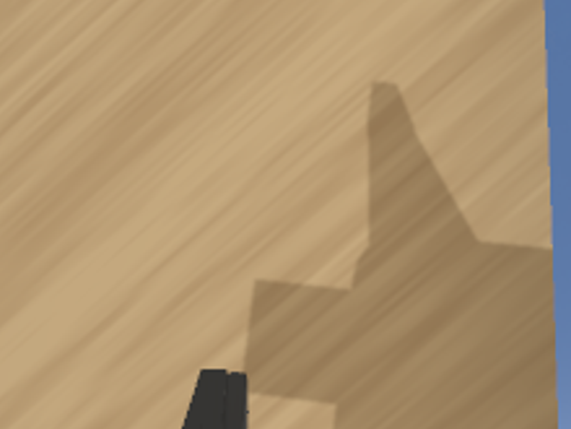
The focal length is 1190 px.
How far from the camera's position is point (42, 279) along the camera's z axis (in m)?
0.252

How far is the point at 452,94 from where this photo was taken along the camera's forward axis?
0.230m

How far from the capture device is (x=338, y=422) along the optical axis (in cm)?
23.5

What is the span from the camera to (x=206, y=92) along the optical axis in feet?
0.797
